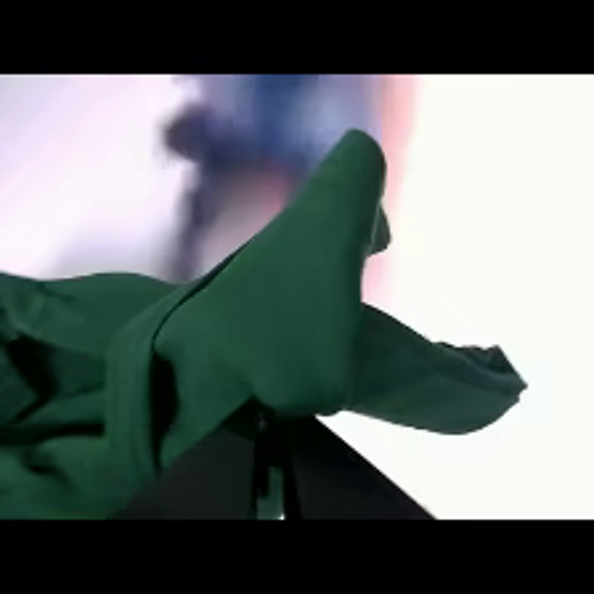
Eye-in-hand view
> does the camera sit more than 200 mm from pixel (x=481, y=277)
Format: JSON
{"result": true}
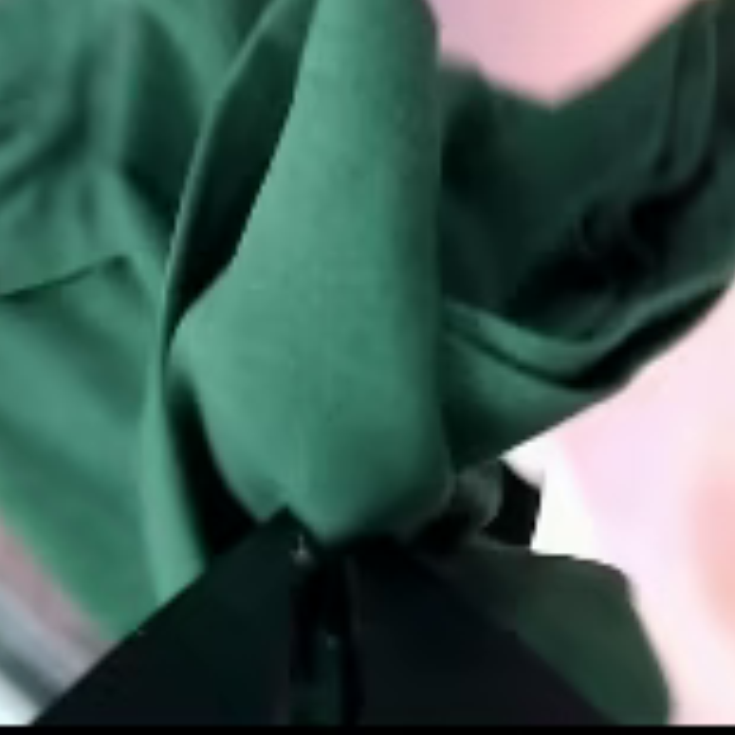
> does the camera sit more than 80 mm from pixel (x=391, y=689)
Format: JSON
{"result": true}
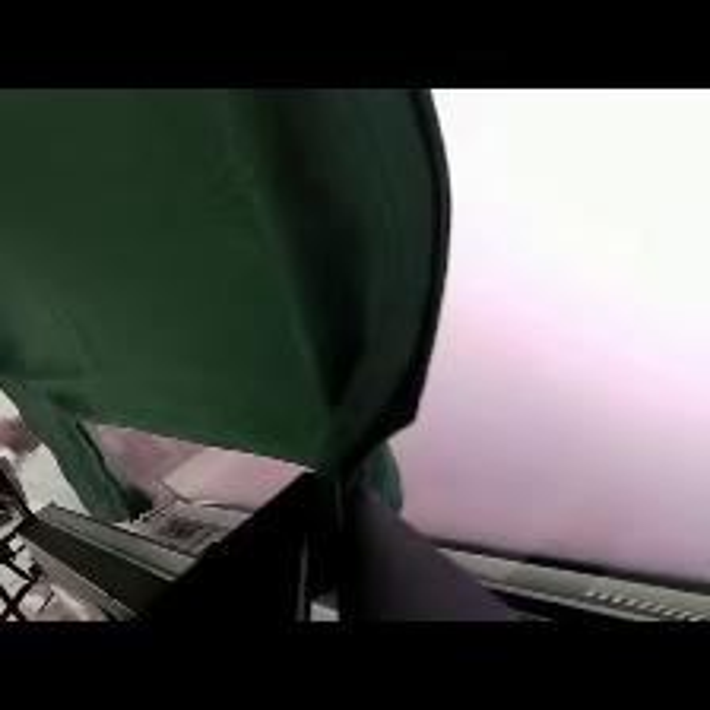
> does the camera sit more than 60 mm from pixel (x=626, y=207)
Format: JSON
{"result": true}
